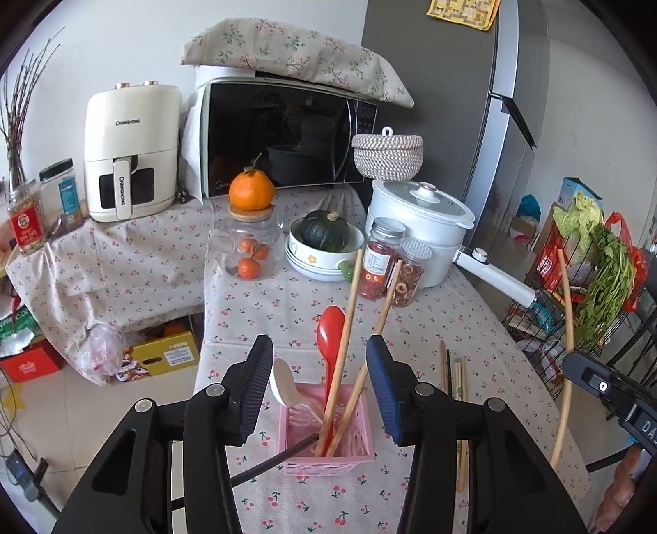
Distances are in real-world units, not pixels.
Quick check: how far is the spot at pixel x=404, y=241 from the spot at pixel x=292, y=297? The direct distance between the spot at pixel x=404, y=241 and the spot at pixel x=292, y=297 works out to 22.7cm.
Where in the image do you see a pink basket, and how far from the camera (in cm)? x=327, y=427, 20.3cm
